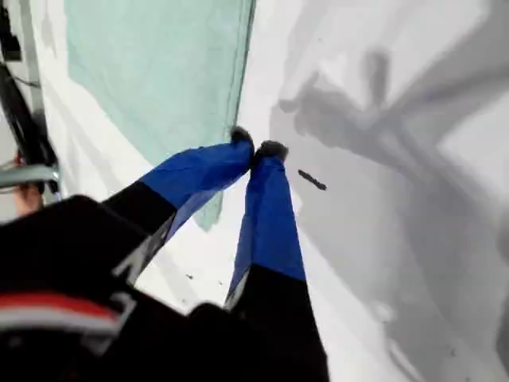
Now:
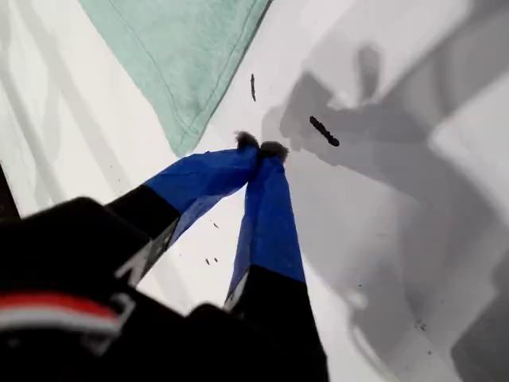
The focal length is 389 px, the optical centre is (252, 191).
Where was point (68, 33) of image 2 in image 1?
[109, 144]
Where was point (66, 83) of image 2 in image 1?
[111, 186]
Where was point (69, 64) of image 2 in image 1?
[112, 170]
